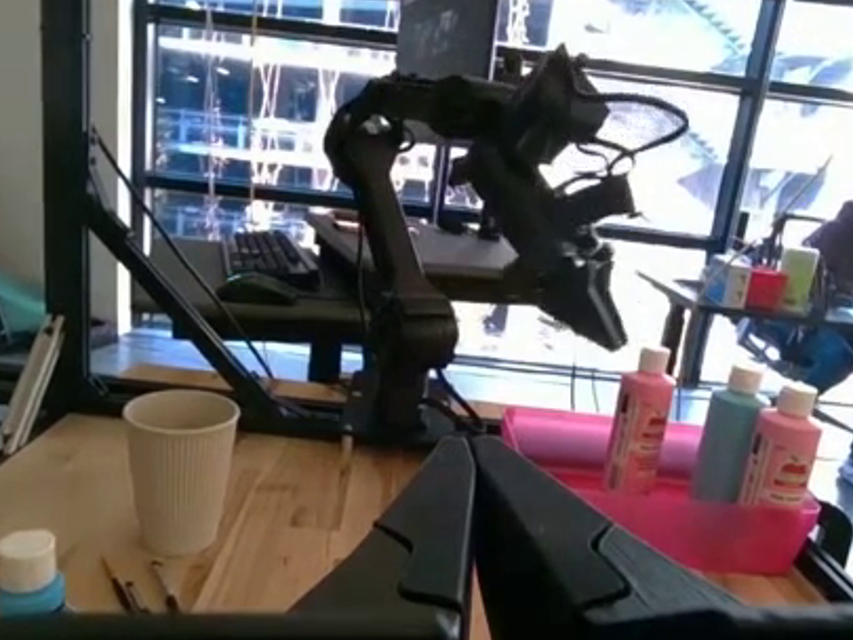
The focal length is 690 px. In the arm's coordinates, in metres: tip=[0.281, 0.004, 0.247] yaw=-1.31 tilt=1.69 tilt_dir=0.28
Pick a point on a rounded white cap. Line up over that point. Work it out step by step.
Rounded white cap: pixel (26, 548)
Going straight down, the gripper lands: below the picture
Error right in the picture ≈ -0.190 m
Error up in the picture ≈ 0.203 m
Picture right, in the arm's axes = (cos(yaw), sin(yaw)) = (cos(-1.31), sin(-1.31)) = (0.258, -0.966)
Picture up, in the arm's axes = (-sin(yaw), cos(yaw)) = (0.966, 0.258)
Move = error right × picture right + error up × picture up = -0.190 × (0.258, -0.966) + 0.203 × (0.966, 0.258) = (0.147, 0.236) m
Target = tip + move = (0.281, 0.004) + (0.147, 0.236) = (0.428, 0.240) m
Distance to move = √(0.147² + 0.236²) = 0.278 m
Lined up before the move (within 0.02 m)? 0.278 ≥ 0.02, so no
